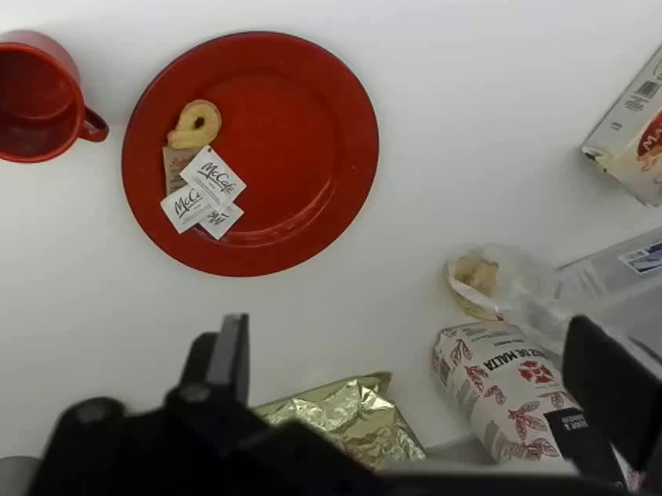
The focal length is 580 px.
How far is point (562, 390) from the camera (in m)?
0.609
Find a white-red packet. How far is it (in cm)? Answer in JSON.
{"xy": [499, 391], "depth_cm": 63.8}
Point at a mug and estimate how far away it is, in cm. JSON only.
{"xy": [20, 101], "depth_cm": 48.3}
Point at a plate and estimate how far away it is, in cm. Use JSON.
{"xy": [296, 140], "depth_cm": 56.7}
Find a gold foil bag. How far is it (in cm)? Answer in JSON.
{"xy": [346, 419], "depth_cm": 75.0}
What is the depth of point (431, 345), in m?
0.773
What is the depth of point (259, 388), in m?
0.743
